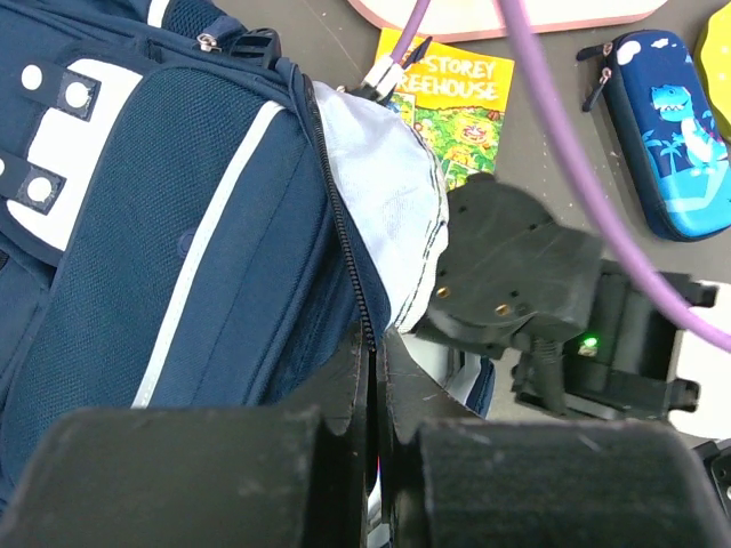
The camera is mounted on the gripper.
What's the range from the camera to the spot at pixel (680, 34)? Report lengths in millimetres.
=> 506 millimetres.
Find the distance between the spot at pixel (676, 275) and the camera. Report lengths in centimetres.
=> 20.7 centimetres.
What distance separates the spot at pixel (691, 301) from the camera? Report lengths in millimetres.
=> 198 millimetres.
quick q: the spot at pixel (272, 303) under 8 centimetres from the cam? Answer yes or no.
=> No.
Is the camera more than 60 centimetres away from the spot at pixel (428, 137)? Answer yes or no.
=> No.
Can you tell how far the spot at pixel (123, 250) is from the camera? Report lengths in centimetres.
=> 19.5 centimetres.
